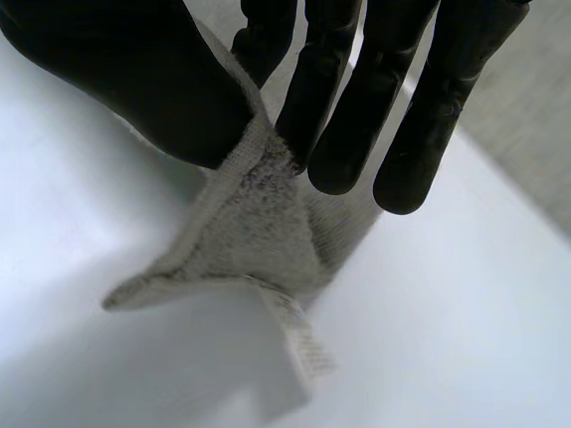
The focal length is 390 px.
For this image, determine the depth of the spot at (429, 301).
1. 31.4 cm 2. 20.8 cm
1
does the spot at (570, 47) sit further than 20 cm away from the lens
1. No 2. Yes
2
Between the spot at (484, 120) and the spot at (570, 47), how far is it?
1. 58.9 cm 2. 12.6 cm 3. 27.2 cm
2
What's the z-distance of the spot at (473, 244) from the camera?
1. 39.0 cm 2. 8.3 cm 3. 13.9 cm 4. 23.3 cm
1
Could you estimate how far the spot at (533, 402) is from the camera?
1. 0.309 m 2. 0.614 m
1
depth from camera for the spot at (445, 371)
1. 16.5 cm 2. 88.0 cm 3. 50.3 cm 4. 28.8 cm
4
